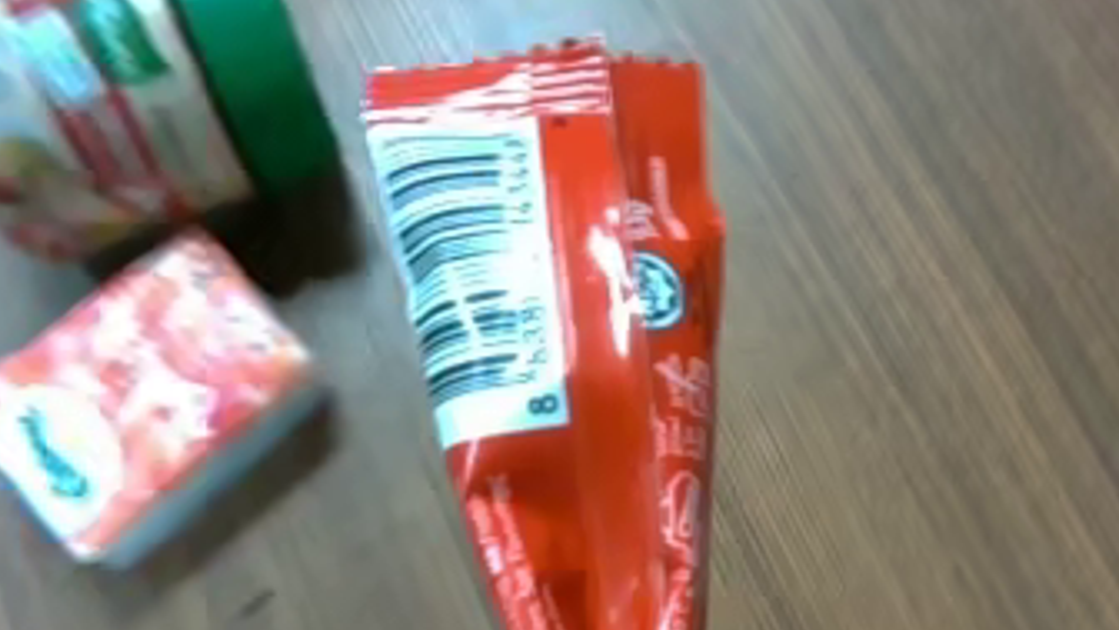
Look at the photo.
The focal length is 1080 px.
Question: Give your best guess for how wide the white barcode label located at (457, 178) is. Report lengths in millimetres.
Answer: 14

Question: The white barcode label located at (457, 178) is how far from the camera, in millimetres?
Answer: 97

